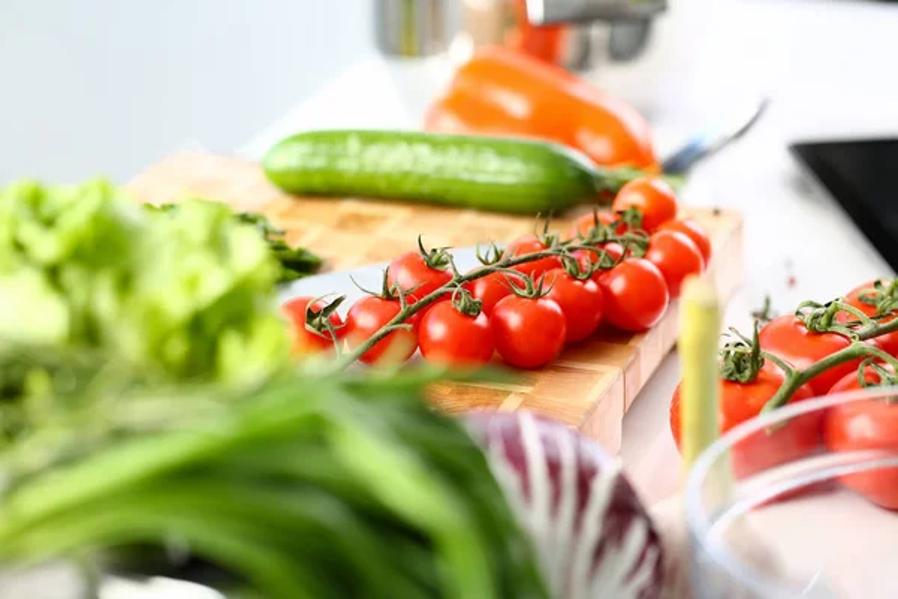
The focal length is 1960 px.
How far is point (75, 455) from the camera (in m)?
0.56
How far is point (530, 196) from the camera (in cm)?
105.9
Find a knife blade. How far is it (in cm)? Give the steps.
Location: (361, 279)
Edges: (279, 295), (476, 256)
Apparent size = √((476 - 279)² + (295 - 256)²) = 201 px
Real size ≈ 9.4 cm
Depth = focal length · real size / apparent size = 1960 · 9.4 / 201 = 91.7 cm
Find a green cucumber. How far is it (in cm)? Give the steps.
Location: (437, 169)
Edges: (264, 160), (617, 181)
Apparent size = √((617 - 264)² + (181 - 160)²) = 354 px
Real size ≈ 19.5 cm
Depth = focal length · real size / apparent size = 1960 · 19.5 / 354 = 108.0 cm
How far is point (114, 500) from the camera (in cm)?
54.4
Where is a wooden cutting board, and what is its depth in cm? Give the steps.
Location: (397, 231)
Edges: (159, 163), (662, 357)
Apparent size = √((662 - 159)² + (357 - 163)²) = 539 px
Real size ≈ 28.5 cm
Depth = focal length · real size / apparent size = 1960 · 28.5 / 539 = 103.6 cm
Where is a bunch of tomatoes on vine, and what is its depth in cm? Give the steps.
Location: (518, 291)
Edges: (297, 348), (710, 243)
Apparent size = √((710 - 297)² + (348 - 243)²) = 426 px
Real size ≈ 19.0 cm
Depth = focal length · real size / apparent size = 1960 · 19.0 / 426 = 87.4 cm
